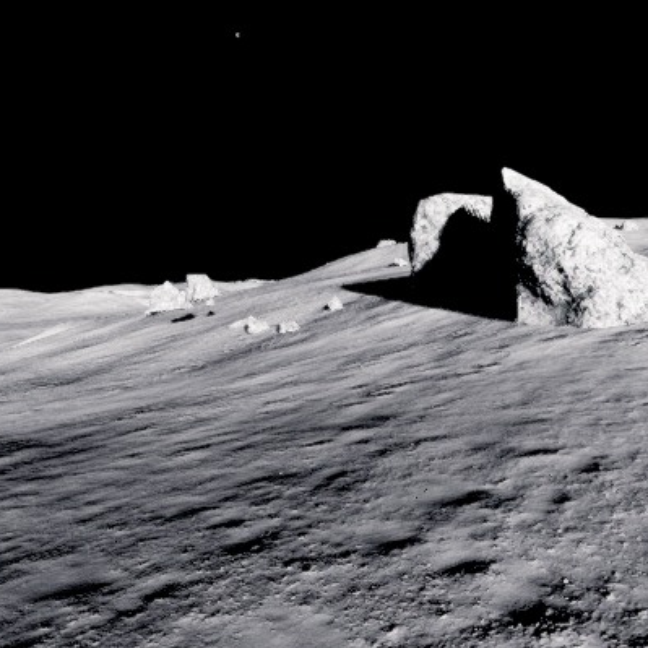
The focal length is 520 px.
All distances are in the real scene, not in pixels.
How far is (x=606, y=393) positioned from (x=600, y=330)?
24.7 feet

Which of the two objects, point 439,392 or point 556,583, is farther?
point 439,392

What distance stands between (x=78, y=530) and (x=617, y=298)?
63.0ft

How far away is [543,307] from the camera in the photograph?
22.1 m

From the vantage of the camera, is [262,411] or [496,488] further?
[262,411]

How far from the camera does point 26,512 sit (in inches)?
450

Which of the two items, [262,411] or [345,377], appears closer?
[262,411]

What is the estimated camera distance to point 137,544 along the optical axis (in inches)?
339

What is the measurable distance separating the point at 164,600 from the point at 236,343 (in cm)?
3395

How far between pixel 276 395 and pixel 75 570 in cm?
1220

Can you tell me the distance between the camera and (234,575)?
7.12 metres

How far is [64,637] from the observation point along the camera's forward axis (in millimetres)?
6315

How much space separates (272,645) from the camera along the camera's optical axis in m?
5.54

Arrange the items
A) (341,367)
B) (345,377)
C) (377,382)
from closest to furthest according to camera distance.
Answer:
(377,382), (345,377), (341,367)

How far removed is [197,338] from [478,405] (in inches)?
1477

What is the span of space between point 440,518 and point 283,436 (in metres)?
6.80

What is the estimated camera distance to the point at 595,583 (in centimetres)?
579

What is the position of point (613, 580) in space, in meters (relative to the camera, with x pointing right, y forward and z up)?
(3.21, 5.81, -2.84)

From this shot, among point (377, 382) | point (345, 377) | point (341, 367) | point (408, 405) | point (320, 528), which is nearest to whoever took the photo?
point (320, 528)

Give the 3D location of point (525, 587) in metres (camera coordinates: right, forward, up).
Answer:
(2.26, 5.90, -2.94)

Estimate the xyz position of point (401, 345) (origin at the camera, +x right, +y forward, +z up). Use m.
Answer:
(3.76, 24.74, -1.00)

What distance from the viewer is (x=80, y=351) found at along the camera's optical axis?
58982 mm

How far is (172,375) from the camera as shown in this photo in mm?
33182
